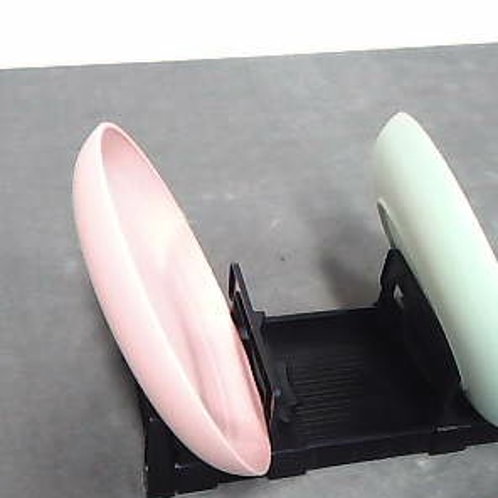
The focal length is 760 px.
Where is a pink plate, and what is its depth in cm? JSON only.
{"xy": [152, 308], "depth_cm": 30.6}
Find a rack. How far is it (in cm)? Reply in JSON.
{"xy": [357, 384], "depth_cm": 50.1}
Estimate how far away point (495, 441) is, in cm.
49.4
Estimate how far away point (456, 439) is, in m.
0.47
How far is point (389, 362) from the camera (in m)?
0.51
